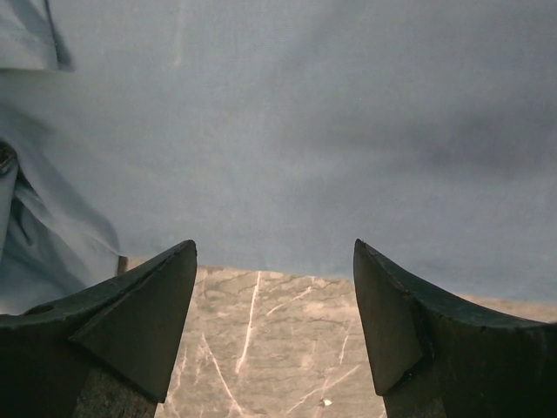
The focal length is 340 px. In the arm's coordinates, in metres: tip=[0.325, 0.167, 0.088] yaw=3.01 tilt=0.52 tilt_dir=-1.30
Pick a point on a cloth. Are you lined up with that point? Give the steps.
Cloth: at (273, 132)
Where the gripper would land: (304, 190)
Error right in the image ≈ -0.019 m
Error up in the image ≈ 0.036 m
Image right, in the arm's axes = (cos(yaw), sin(yaw)) = (cos(3.01), sin(3.01)) = (-0.991, 0.131)
Image up, in the arm's axes = (-sin(yaw), cos(yaw)) = (-0.131, -0.991)
Move = error right × image right + error up × image up = -0.019 × (-0.991, 0.131) + 0.036 × (-0.131, -0.991) = (0.014, -0.038) m
New position = tip + move = (0.325, 0.167) + (0.014, -0.038) = (0.339, 0.129) m
Distance to move = √(0.014² + (-0.038)²) = 0.040 m
Lined up (within 0.02 m)? 0.040 ≥ 0.02, so no
